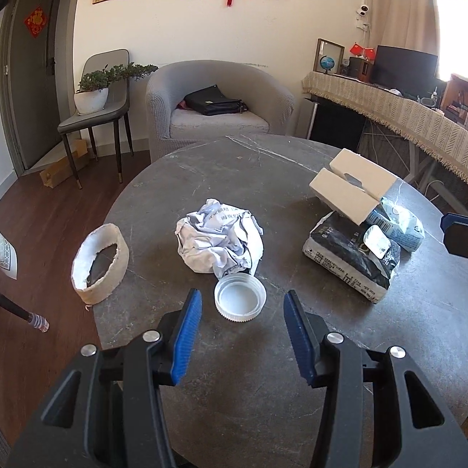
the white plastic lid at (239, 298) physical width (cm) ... 3.2
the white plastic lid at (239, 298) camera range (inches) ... 5.2
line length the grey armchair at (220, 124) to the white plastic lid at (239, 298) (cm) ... 97.2
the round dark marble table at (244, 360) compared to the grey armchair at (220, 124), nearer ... round dark marble table
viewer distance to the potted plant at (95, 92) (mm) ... 802
